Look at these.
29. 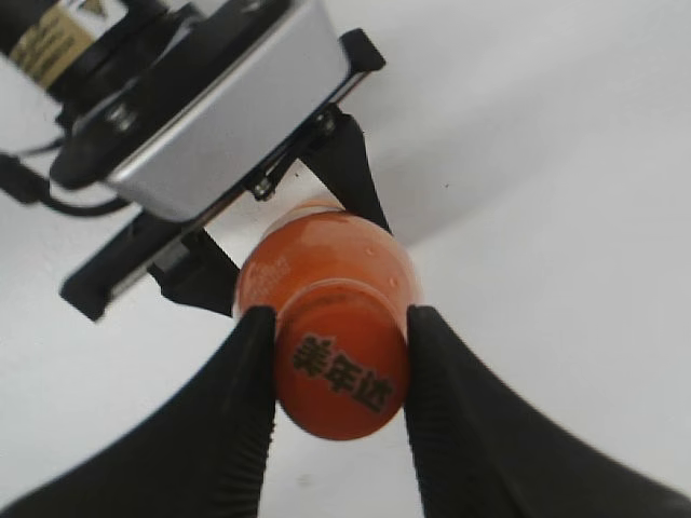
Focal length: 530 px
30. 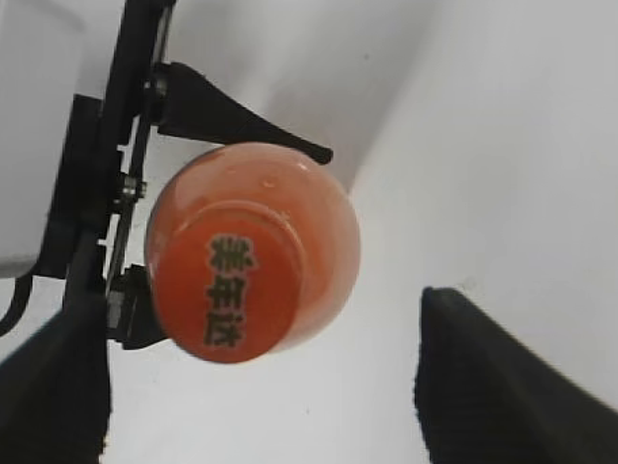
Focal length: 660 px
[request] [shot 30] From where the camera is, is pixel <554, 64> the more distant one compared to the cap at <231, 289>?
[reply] yes
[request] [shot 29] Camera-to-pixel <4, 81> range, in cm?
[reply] 33.2cm
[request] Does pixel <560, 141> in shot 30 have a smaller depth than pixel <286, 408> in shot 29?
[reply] no
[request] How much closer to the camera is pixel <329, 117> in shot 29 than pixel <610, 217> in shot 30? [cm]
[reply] 14.2cm
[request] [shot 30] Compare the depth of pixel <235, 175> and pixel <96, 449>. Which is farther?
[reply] pixel <235, 175>
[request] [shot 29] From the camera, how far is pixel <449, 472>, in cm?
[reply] 7.9cm
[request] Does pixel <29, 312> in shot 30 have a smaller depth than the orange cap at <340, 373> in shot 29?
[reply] no
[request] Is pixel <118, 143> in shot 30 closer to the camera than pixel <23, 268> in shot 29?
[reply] yes
